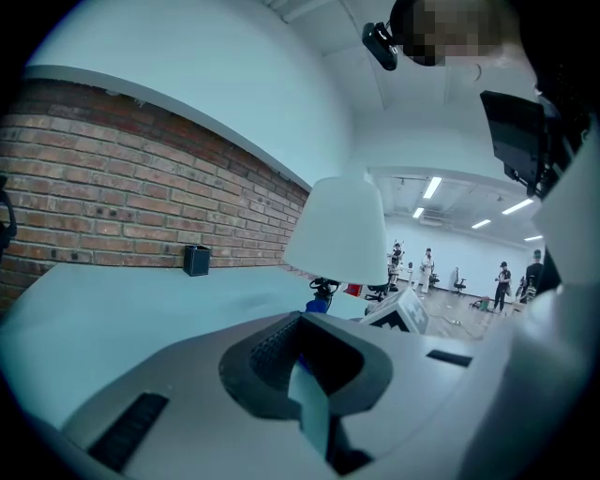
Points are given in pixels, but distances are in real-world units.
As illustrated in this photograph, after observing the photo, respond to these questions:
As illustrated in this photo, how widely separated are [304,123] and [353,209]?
1.094 meters

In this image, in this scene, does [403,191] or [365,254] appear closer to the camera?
[365,254]

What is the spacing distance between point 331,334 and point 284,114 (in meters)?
1.100

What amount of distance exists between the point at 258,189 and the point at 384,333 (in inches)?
37.05

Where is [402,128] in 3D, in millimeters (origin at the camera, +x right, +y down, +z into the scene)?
(1446, -1579, 1399)

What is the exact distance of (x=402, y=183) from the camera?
3161 millimetres

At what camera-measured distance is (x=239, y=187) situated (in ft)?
2.479

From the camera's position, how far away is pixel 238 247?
2.688 feet

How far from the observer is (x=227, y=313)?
36.4 cm

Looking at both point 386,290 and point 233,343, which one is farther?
point 386,290

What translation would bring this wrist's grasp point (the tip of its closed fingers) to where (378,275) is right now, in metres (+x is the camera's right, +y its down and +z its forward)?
(0.119, 0.001, 0.097)

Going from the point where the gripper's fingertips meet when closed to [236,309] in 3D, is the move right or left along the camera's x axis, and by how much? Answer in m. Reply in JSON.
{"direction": "left", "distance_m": 0.203}

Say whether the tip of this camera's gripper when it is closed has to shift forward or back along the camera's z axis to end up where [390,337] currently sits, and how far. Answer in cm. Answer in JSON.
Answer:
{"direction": "back", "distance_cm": 4.7}

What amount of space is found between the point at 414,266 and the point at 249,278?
5963mm

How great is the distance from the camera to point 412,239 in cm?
458.7

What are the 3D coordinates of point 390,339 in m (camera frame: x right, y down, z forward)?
(0.050, 0.054, 0.060)

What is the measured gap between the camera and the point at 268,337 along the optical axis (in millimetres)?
70

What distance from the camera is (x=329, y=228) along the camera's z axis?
22.0 centimetres

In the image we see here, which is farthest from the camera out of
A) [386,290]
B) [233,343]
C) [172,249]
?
[386,290]

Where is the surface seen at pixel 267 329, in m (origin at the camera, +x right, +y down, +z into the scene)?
(-0.020, 0.055, 0.079)

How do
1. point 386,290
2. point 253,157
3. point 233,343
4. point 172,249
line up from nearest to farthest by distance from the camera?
1. point 233,343
2. point 172,249
3. point 253,157
4. point 386,290

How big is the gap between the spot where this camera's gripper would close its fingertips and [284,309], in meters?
0.409

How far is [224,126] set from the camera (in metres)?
0.486

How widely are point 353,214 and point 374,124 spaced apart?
246.5cm

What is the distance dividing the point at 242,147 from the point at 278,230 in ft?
2.023

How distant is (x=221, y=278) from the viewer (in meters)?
0.597

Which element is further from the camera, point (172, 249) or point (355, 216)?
point (172, 249)
